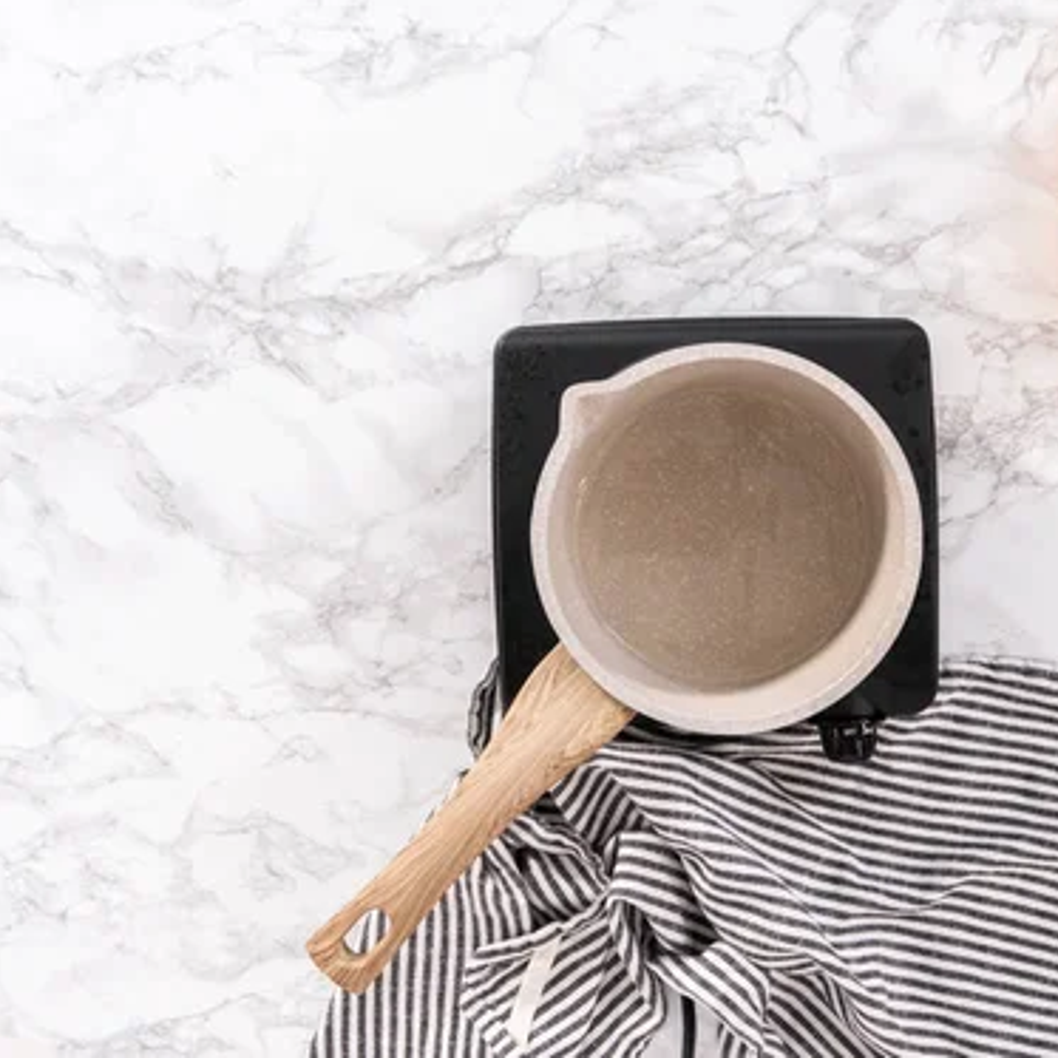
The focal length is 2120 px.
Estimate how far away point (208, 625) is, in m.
1.167
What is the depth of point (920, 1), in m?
1.119
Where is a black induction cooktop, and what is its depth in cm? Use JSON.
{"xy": [628, 344], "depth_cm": 105.0}
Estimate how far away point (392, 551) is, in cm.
115.8
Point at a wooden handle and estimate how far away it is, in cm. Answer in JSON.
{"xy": [477, 812], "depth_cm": 97.7}
